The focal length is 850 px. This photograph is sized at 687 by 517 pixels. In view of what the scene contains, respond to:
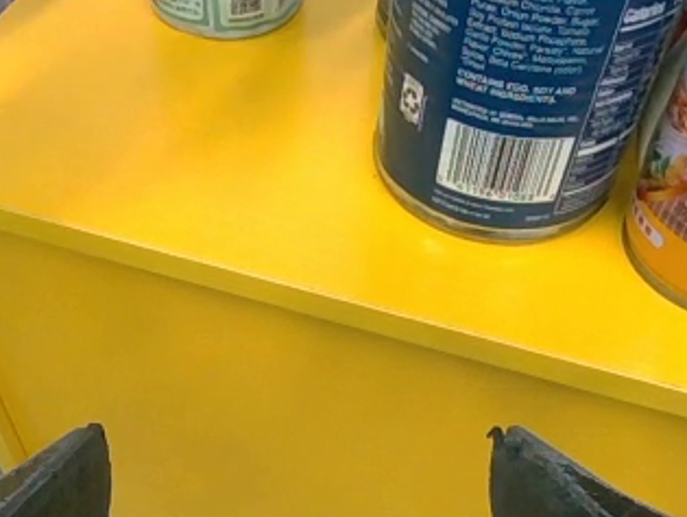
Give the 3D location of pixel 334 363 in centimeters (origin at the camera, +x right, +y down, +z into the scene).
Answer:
(-0.3, 3.6, 29.3)

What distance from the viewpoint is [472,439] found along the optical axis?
303mm

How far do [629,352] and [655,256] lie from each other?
1.30 inches

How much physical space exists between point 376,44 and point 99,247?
0.146 metres

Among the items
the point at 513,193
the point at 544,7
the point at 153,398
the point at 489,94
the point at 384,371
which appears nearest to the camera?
the point at 544,7

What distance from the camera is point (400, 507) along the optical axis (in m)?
0.354

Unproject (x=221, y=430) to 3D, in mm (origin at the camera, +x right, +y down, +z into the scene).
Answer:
(-51, 73, 352)

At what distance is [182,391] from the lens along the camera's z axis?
33.8 cm

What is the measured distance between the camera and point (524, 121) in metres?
0.246

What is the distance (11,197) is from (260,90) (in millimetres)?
102

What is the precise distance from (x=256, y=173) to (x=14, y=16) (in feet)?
0.455

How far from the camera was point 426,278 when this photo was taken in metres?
0.270

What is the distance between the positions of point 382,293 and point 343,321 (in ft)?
0.052

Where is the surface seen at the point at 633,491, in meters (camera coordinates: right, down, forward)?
(0.103, 0.082, 0.297)

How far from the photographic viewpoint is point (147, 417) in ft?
1.190

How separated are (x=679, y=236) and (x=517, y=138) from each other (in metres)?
0.057

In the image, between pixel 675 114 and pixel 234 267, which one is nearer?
pixel 675 114

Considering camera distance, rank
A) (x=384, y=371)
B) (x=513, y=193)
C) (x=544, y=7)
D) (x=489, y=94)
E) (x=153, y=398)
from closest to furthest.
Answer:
(x=544, y=7)
(x=489, y=94)
(x=513, y=193)
(x=384, y=371)
(x=153, y=398)

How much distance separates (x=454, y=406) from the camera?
292mm

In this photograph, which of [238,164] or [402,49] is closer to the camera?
[402,49]

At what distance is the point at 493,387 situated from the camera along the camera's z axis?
0.908ft

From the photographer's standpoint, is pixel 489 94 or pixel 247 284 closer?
pixel 489 94

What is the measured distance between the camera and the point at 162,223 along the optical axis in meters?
0.281
